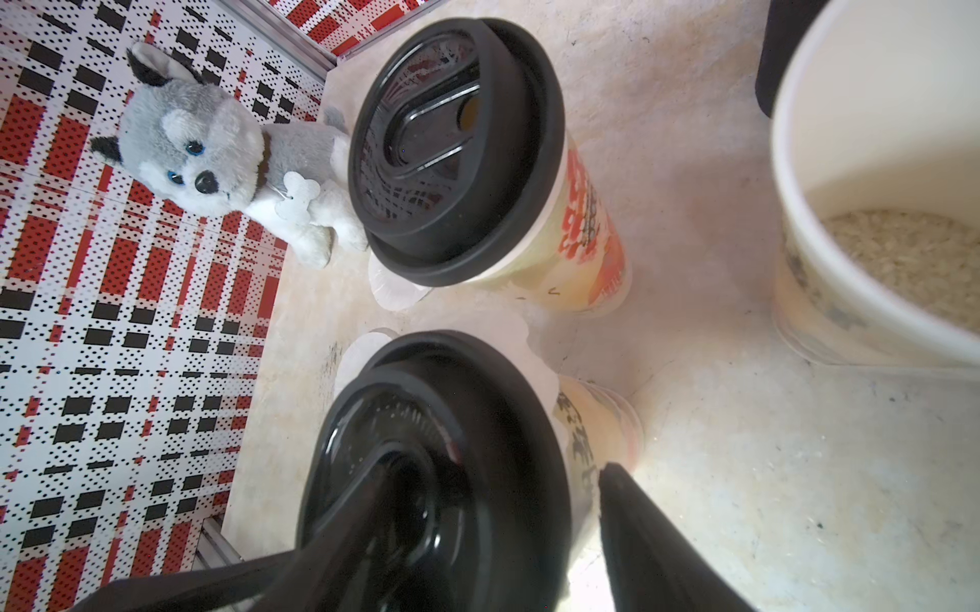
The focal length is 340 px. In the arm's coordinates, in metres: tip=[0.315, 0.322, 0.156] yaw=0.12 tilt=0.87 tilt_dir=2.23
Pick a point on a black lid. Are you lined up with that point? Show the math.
Black lid: at (457, 141)
Where the gripper would land if it went straight down: (495, 496)
Gap right in the picture ~ 0.002 m
Gap up in the picture ~ 0.089 m
Picture right, in the arm's axes = (cos(yaw), sin(yaw)) = (cos(0.12), sin(0.12)) = (0.993, 0.120)
Picture up, in the arm's axes = (-sin(yaw), cos(yaw)) = (-0.120, 0.993)
Move = gap right * picture right + gap up * picture up = 0.002 * (0.993, 0.120) + 0.089 * (-0.120, 0.993) = (-0.009, 0.089) m
New position = tip + move = (0.315, 0.322) + (-0.009, 0.089) = (0.306, 0.411) m
Distance to move = sqrt((-0.009)**2 + 0.089**2) = 0.089 m
Lined up (within 0.02 m)? 0.089 >= 0.02, so no
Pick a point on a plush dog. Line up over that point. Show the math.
Plush dog: at (192, 145)
Where the gripper would land if it went straight down: (495, 496)
Gap right in the picture ~ -0.320 m
Gap up in the picture ~ 0.229 m
Picture right, in the arm's axes = (cos(yaw), sin(yaw)) = (cos(0.12), sin(0.12)) = (0.993, 0.120)
Picture up, in the arm's axes = (-sin(yaw), cos(yaw)) = (-0.120, 0.993)
Move = gap right * picture right + gap up * picture up = -0.320 * (0.993, 0.120) + 0.229 * (-0.120, 0.993) = (-0.345, 0.189) m
New position = tip + move = (0.315, 0.322) + (-0.345, 0.189) = (-0.030, 0.511) m
Distance to move = sqrt((-0.345)**2 + 0.189**2) = 0.393 m
Lined up already (within 0.02 m)? 0.393 >= 0.02, so no
